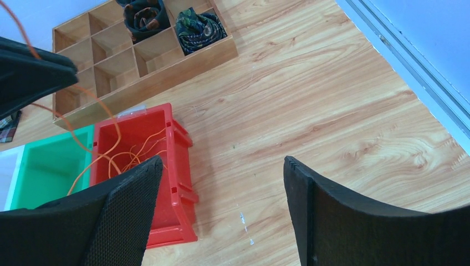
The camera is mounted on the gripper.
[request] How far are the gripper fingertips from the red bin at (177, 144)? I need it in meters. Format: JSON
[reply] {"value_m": 0.193}
